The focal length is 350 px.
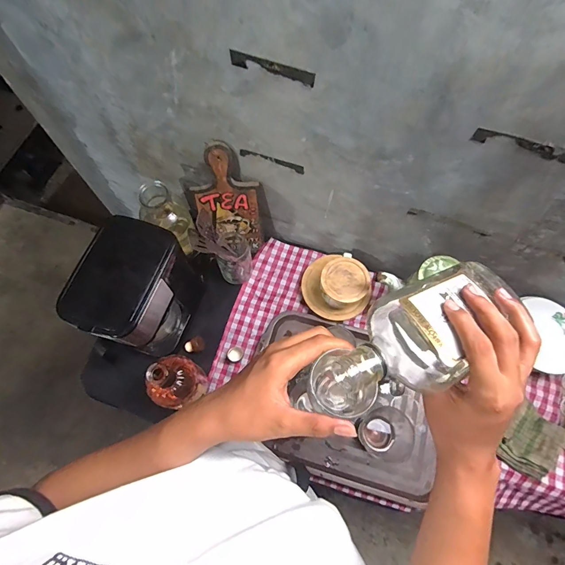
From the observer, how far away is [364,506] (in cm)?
122.5

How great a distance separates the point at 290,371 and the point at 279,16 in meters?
0.406

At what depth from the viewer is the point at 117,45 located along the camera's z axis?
54.4 centimetres

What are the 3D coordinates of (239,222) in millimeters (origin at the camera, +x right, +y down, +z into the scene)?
(-96, -136, 787)

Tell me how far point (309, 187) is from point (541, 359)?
1.926ft

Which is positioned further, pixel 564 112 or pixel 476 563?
pixel 564 112

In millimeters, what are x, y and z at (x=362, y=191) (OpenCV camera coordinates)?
(148, -168, 644)

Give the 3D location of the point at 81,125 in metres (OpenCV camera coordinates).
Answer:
(-0.439, -0.344, 0.762)

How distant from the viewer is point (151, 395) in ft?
1.991

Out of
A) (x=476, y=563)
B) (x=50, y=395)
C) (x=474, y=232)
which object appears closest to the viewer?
(x=476, y=563)

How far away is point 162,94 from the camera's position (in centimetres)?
59.9

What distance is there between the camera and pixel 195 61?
50.8 centimetres

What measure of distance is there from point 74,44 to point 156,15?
0.188 metres

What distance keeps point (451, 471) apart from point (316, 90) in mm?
483

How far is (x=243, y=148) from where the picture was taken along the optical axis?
2.125 ft

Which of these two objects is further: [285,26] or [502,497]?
[502,497]

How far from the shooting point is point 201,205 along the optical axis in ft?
2.449

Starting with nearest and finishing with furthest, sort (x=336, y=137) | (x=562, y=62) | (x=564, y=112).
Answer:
(x=562, y=62)
(x=564, y=112)
(x=336, y=137)

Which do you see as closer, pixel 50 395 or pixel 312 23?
pixel 312 23

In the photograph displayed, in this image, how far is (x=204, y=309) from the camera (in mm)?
818

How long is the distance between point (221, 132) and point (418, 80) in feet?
1.115

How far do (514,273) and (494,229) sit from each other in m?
0.151

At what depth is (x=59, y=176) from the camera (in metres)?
2.162
